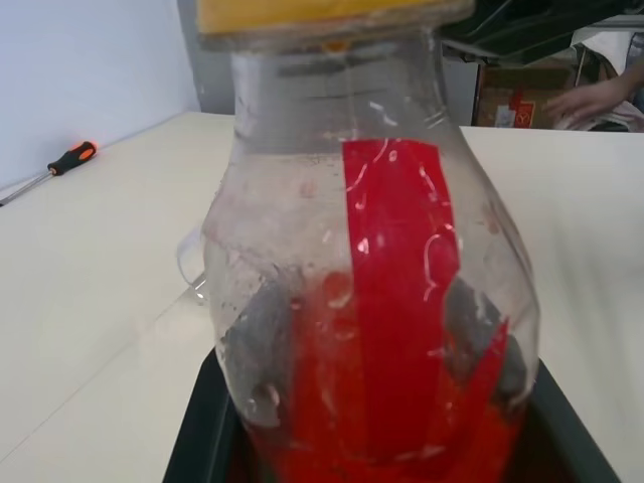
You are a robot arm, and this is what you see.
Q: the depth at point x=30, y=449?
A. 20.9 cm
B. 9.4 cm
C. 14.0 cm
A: A
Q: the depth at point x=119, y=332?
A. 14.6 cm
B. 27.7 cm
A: B
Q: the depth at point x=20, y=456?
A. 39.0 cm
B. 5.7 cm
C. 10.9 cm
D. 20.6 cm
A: D
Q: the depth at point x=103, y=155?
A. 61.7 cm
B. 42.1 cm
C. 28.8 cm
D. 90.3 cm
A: A
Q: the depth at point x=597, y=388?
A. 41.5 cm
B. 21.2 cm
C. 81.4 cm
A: B
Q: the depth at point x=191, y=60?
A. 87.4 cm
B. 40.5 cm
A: A
